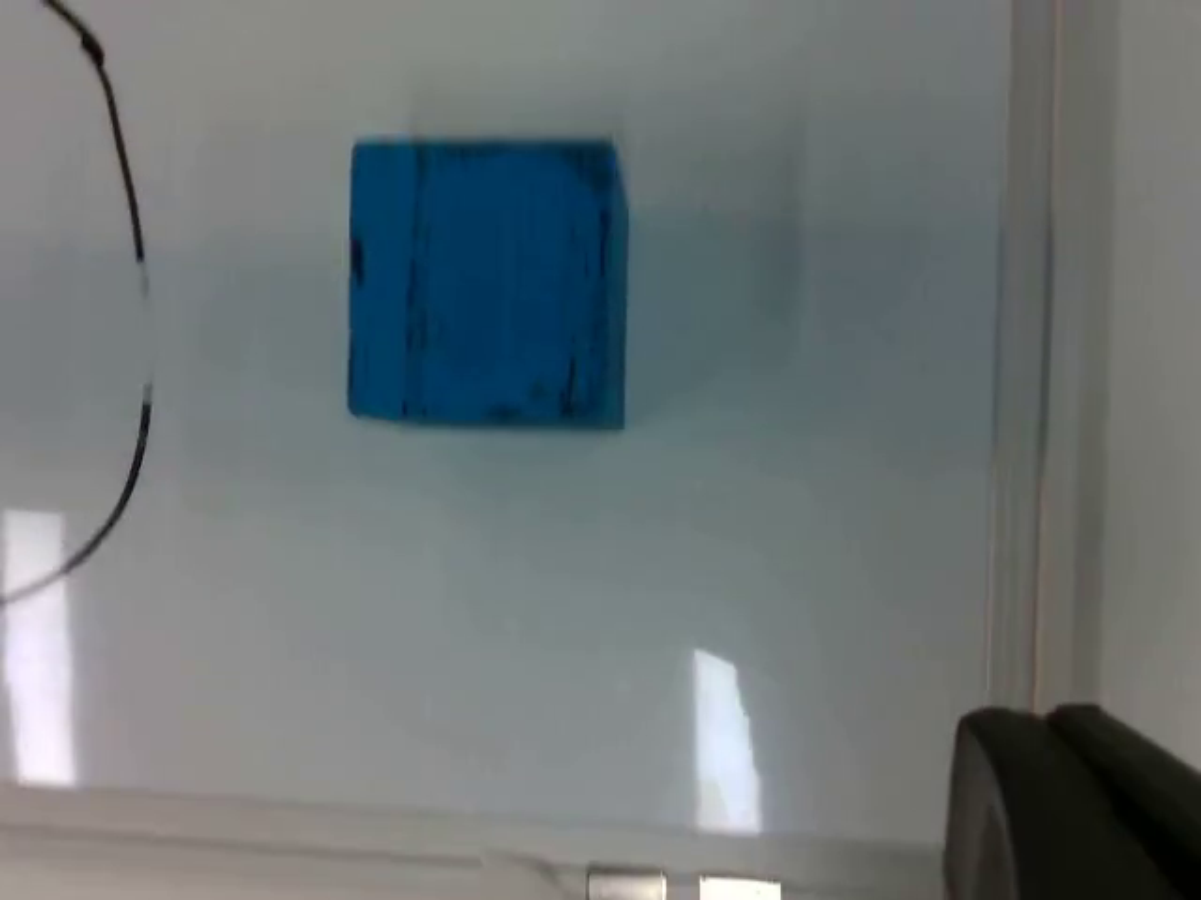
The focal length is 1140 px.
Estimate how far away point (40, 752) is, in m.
0.272
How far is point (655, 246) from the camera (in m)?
0.253
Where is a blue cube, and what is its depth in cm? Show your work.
Location: (485, 242)
Edge pixels: (485, 425), (491, 143)
Apparent size = √((491 - 485)² + (425 - 143)²) = 282 px
Real size ≈ 5.1 cm
Depth = focal length × real size / apparent size = 1140 × 5.1 / 282 = 20.6 cm
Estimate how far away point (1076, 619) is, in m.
0.246
